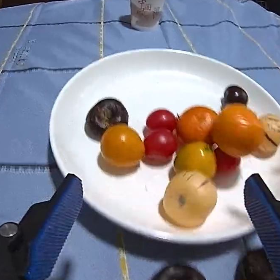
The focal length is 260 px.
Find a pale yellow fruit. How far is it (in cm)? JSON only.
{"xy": [190, 199], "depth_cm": 18.4}
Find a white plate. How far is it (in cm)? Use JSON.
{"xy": [82, 103], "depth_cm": 26.9}
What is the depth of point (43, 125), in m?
0.266
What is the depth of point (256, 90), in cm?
31.7
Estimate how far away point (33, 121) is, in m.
0.267
